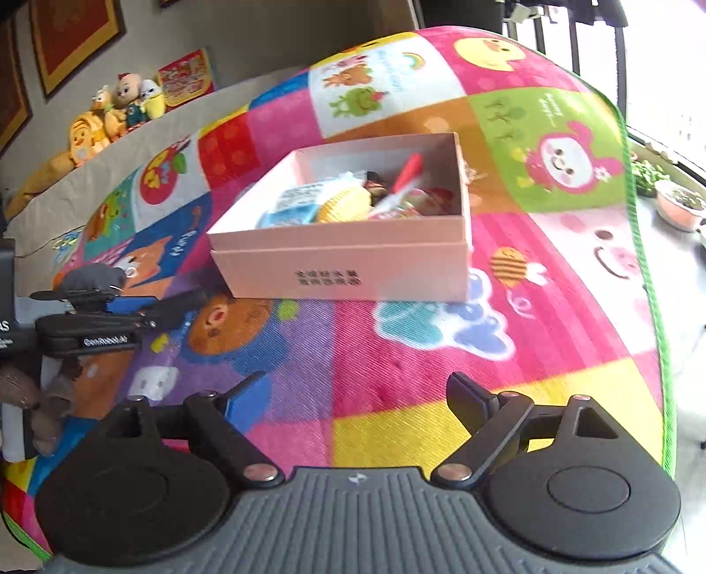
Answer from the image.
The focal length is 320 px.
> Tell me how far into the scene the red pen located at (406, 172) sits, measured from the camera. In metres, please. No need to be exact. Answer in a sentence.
Relative to the camera, the red pen located at (406, 172) sits at a depth of 0.32 m.
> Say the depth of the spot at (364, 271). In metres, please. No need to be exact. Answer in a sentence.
The camera is separated from the spot at (364, 271) by 0.23 m.
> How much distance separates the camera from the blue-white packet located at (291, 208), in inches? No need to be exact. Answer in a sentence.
The distance between the lens and the blue-white packet located at (291, 208) is 11 in.
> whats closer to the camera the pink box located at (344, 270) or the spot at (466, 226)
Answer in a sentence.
Depth-wise, of the pink box located at (344, 270) and the spot at (466, 226), the nearer is the spot at (466, 226).
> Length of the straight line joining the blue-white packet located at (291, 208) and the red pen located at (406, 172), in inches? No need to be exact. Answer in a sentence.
The distance separating the blue-white packet located at (291, 208) and the red pen located at (406, 172) is roughly 5 in.
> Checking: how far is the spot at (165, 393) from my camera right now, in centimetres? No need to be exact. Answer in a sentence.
The range from the camera to the spot at (165, 393) is 22 cm.
